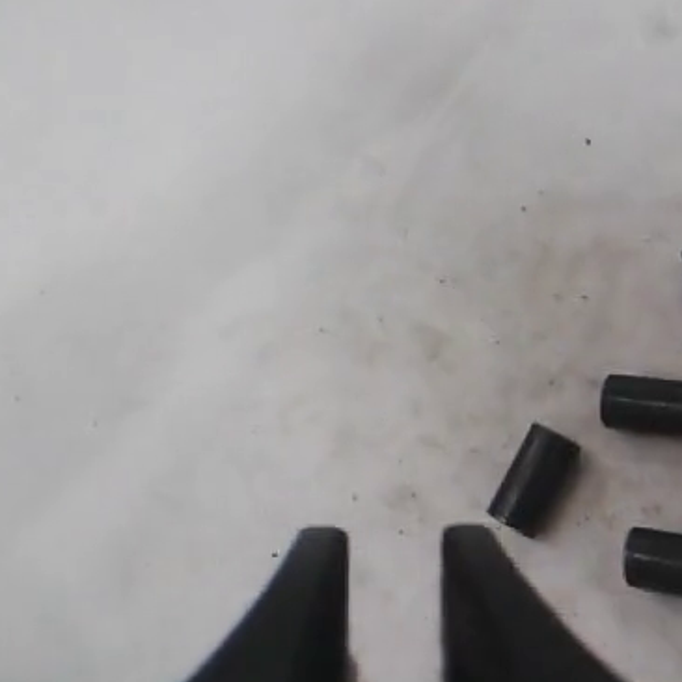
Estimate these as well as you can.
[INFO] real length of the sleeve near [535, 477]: 1.3 inches
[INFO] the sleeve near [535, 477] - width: 0.8 inches
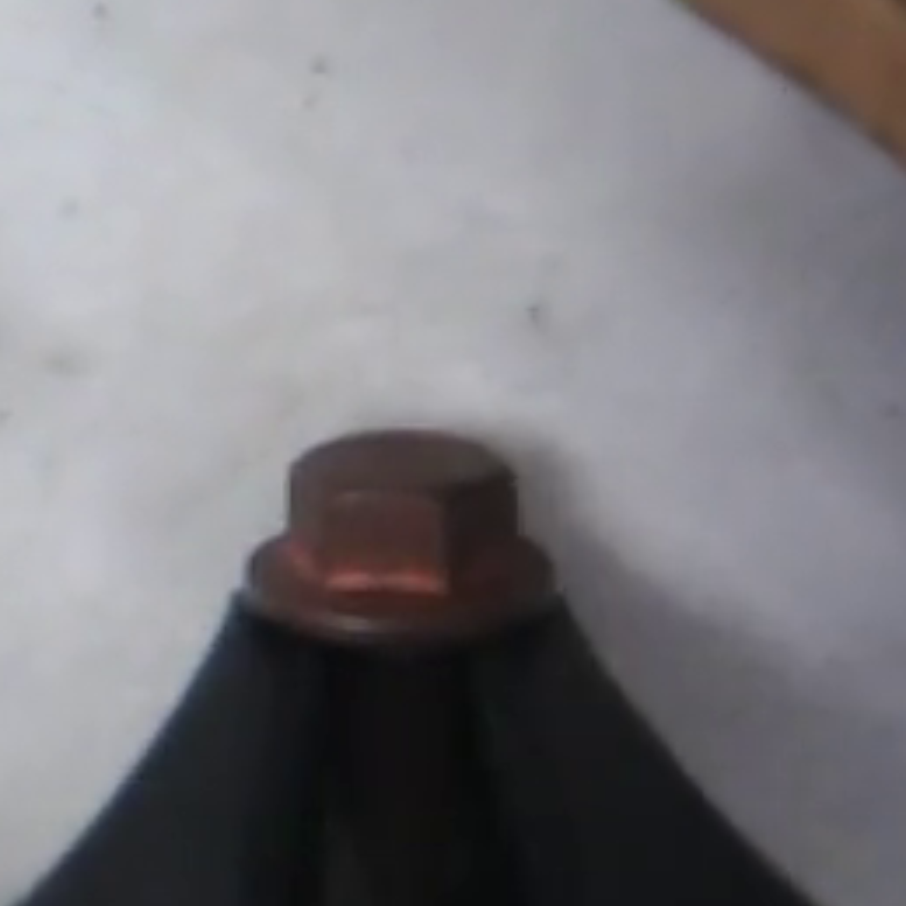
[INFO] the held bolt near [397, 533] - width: 0.7 inches
